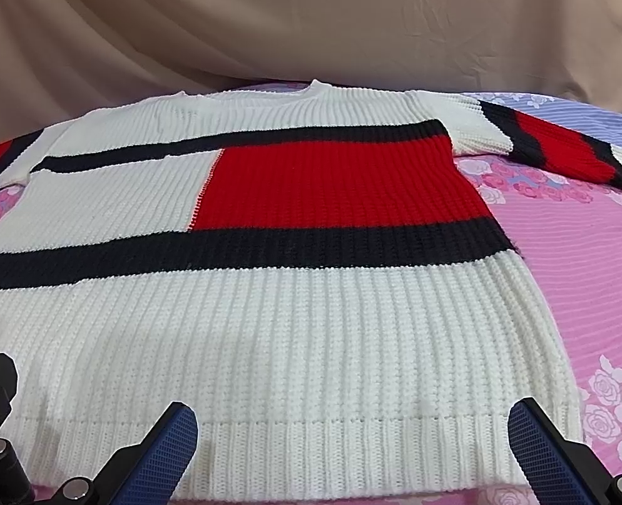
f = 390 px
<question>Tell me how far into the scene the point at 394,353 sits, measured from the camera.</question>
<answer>14 cm.</answer>
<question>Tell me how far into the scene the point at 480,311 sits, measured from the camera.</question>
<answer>16 cm.</answer>
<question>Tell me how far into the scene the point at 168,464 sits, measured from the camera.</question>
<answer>9 cm.</answer>
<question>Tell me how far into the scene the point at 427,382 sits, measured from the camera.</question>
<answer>13 cm.</answer>
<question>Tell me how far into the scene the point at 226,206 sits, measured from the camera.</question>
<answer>24 cm.</answer>
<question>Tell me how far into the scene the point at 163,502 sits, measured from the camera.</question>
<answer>8 cm.</answer>
